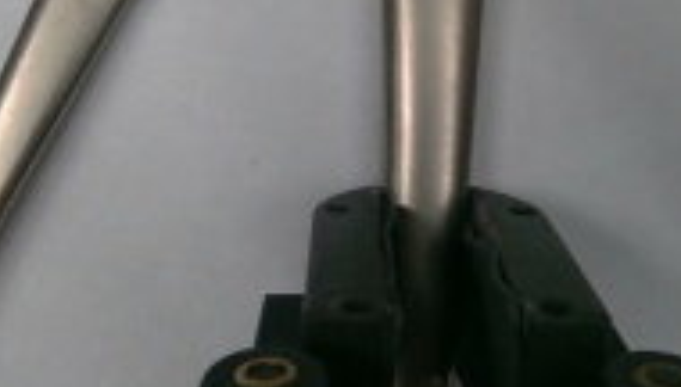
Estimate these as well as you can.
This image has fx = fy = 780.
Give the 3D distance separating the point at (x=482, y=145) and the point at (x=141, y=120). No need to be exact.
approx. 2 inches
What's the distance to the point at (x=675, y=263) from the camera position? No need to be exact.
approx. 4 inches
what depth is the point at (x=410, y=152) at
No need to be exact.
approx. 3 inches
If I drew a straight line from the steel knife at (x=428, y=34) to the point at (x=94, y=317), how long would it be? No need to be exact.
approx. 2 inches
What's the range from the camera to the steel knife at (x=428, y=34)? No need to be exact.
approx. 4 inches
Please report the distance between the lens and the point at (x=94, y=317). No need to be exact.
approx. 4 inches
